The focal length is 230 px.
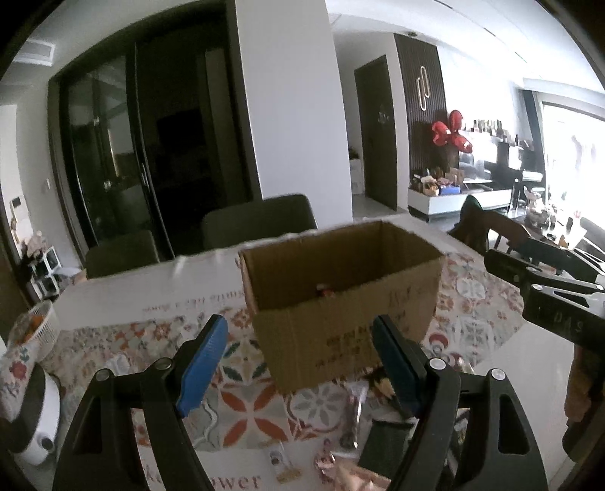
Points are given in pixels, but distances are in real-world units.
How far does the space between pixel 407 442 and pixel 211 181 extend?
162.5 centimetres

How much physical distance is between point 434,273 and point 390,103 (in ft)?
9.562

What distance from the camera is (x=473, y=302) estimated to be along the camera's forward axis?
1.145 feet

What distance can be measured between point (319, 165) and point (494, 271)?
1386mm

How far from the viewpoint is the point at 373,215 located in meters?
2.814

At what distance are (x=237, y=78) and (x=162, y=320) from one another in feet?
4.287

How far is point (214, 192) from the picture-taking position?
1.480 metres

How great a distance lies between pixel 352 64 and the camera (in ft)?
8.353

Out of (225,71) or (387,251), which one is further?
(225,71)

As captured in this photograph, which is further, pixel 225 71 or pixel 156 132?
pixel 156 132

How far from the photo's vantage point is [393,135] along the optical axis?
2446mm

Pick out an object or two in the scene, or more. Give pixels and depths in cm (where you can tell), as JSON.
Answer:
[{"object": "white basket", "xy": [38, 335]}, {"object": "open cardboard box", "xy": [340, 302], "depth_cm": 21.0}, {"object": "patterned tablecloth", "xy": [246, 408], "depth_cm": 25.2}, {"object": "white appliance", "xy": [34, 423]}]

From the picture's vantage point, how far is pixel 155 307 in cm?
46.5

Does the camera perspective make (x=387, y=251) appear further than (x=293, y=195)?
No

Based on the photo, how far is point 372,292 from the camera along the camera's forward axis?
0.216 metres

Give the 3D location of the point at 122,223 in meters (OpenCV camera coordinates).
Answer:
(-1.303, -0.248, 1.336)

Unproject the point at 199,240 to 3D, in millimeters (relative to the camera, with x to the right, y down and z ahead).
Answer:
(-736, -116, 1588)

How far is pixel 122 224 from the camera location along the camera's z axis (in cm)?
134.1
